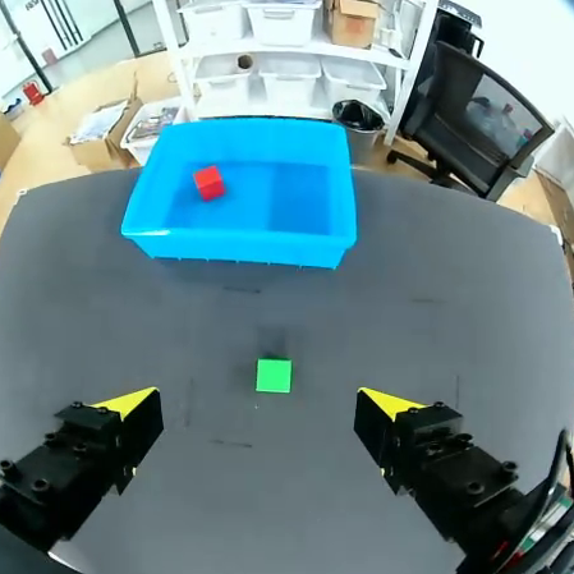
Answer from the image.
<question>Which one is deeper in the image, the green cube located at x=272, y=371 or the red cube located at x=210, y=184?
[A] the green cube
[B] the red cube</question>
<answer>[B]</answer>
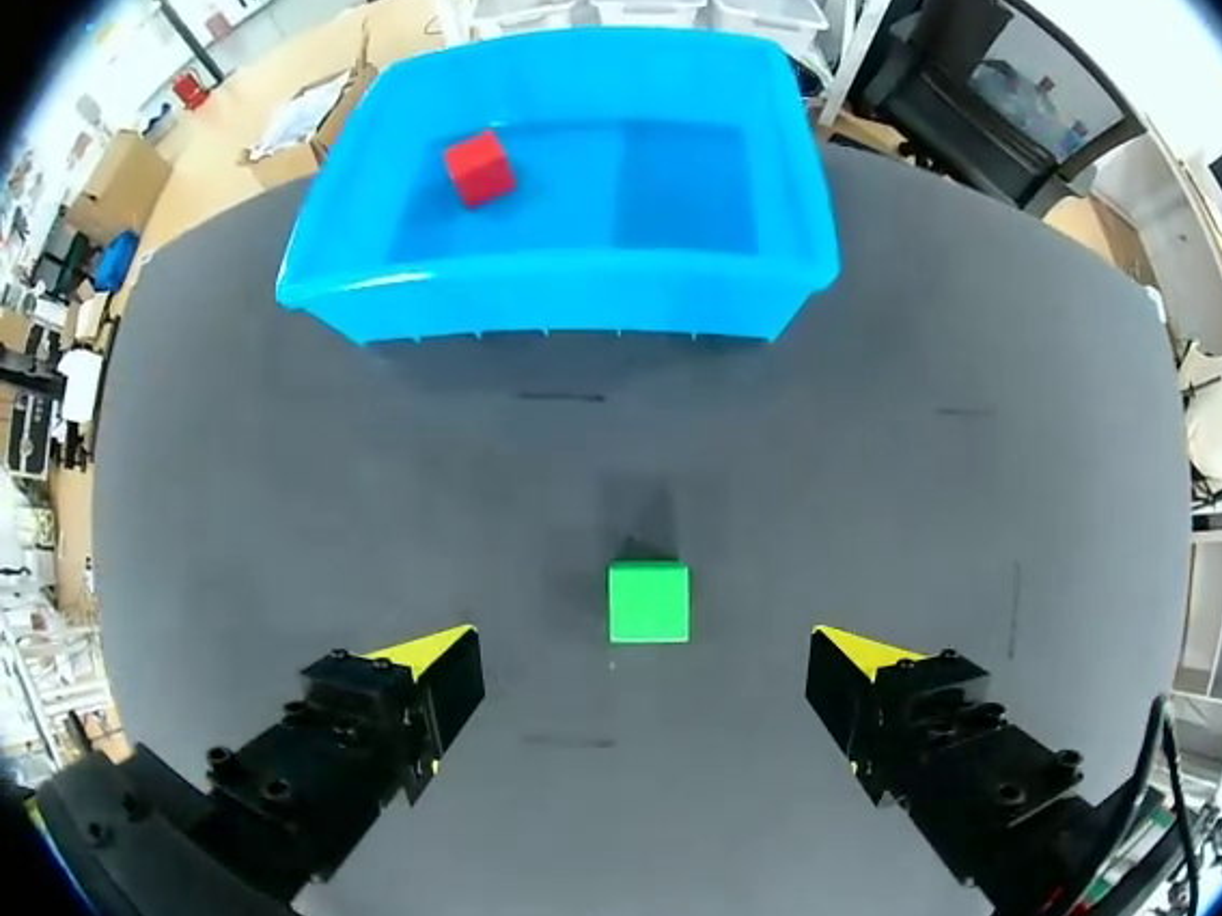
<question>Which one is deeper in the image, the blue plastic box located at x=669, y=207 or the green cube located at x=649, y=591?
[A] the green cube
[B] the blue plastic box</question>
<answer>[B]</answer>
